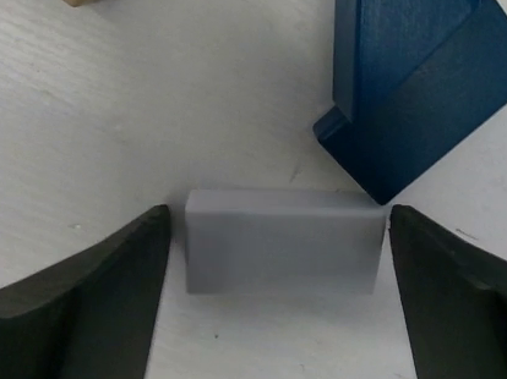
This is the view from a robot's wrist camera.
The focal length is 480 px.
Moving the dark blue wooden block at 431,55 which way, left or right, would make it less off-centre in the picture?
=> Left.
If a caption for this image read 'the white block at 257,241 is on the right, the dark blue wooden block at 431,55 is on the left', would the caption contain an error?
=> Yes.
